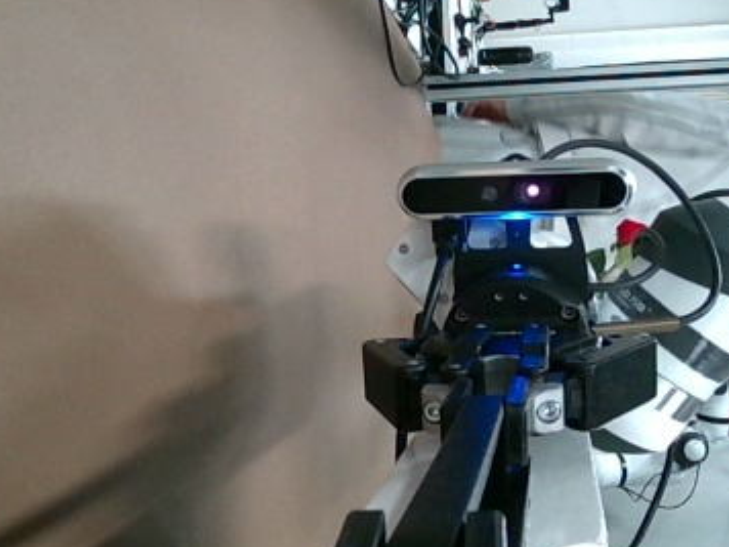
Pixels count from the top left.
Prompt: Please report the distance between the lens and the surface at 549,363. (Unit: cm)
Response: 29.1

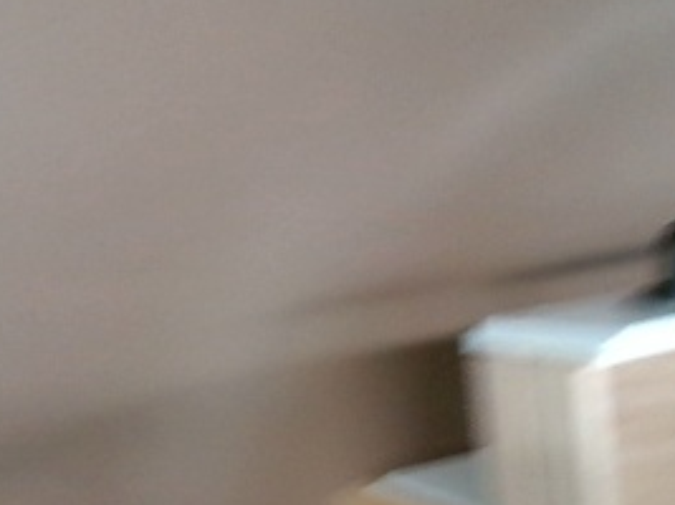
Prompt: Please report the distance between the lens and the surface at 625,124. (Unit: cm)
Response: 61.0

